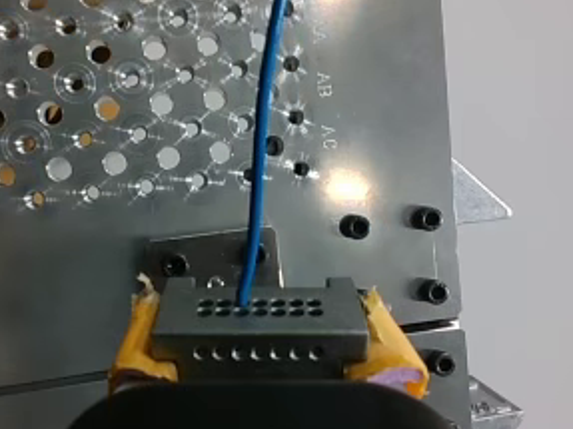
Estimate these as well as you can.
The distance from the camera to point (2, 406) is 21.9 centimetres.
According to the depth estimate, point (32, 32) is 21.2 centimetres from the camera.
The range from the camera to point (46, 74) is 21.4 centimetres.
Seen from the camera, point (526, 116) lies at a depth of 27.5 centimetres.
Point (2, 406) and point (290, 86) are 16.2 centimetres apart.
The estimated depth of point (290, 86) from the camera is 23.2 centimetres.
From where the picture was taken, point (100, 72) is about 21.8 centimetres away.
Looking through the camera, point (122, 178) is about 22.2 centimetres away.
